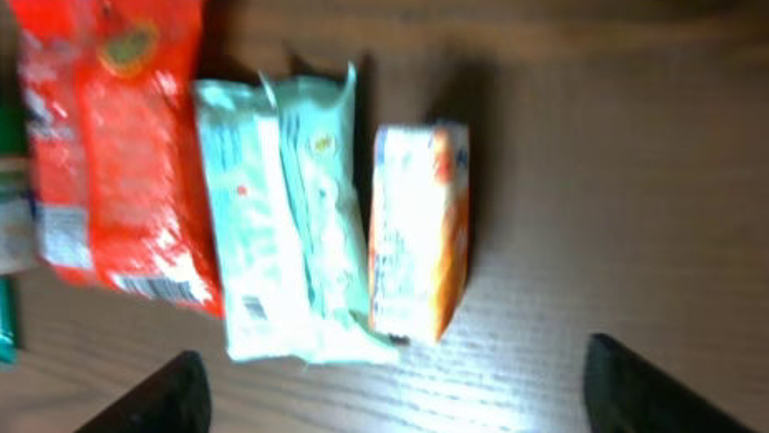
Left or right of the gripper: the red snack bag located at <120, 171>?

left

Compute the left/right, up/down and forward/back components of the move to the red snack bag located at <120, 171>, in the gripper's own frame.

left: 12 cm; down: 2 cm; forward: 15 cm

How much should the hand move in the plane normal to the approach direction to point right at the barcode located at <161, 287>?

left: 11 cm; down: 8 cm

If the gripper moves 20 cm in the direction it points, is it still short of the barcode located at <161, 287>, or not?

no

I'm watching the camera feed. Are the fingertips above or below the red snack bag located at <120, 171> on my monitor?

below

